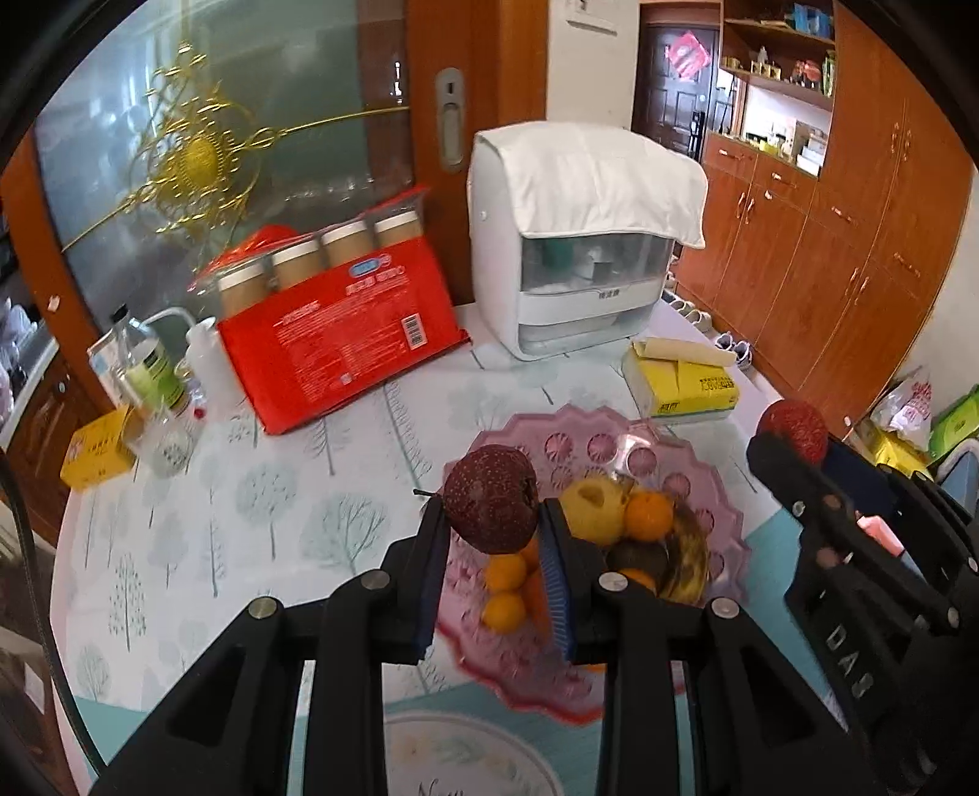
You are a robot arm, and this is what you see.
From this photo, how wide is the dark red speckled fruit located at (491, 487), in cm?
2.7 cm.
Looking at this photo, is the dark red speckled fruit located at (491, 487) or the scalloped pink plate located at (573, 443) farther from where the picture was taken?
The scalloped pink plate.
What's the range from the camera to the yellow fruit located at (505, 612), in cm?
24.6 cm.
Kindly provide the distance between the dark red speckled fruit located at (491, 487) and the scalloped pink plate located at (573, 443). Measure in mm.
269 mm.
